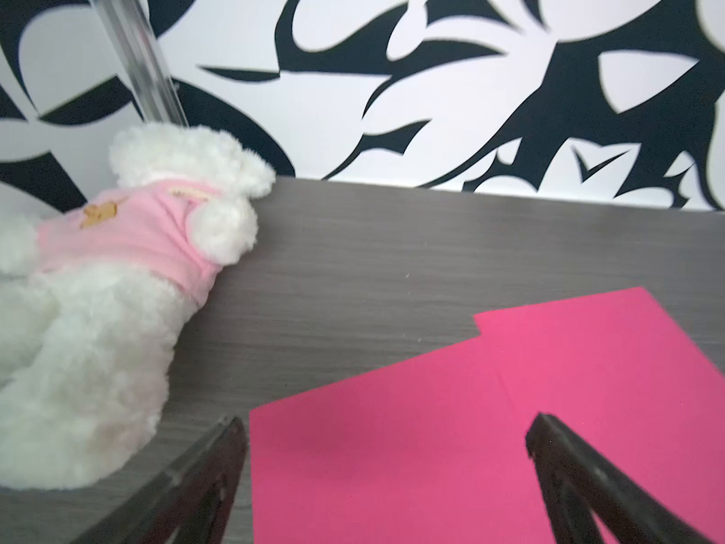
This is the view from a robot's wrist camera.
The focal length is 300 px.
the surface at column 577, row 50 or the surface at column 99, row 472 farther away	The surface at column 577, row 50
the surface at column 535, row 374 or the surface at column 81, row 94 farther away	The surface at column 81, row 94
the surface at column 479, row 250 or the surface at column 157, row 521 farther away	The surface at column 479, row 250
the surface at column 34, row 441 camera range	14.2 cm
